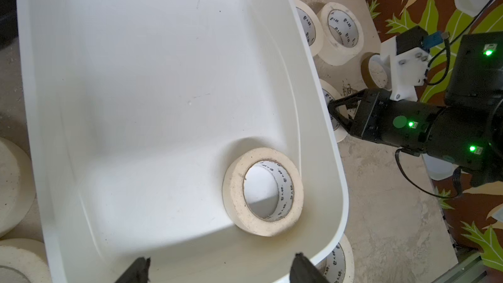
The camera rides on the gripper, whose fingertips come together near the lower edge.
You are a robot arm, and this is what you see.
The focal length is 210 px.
wrist-cam end effector alignment to the box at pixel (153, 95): left 104 mm and up 15 mm
TCP to the box along tool axis: 248 mm
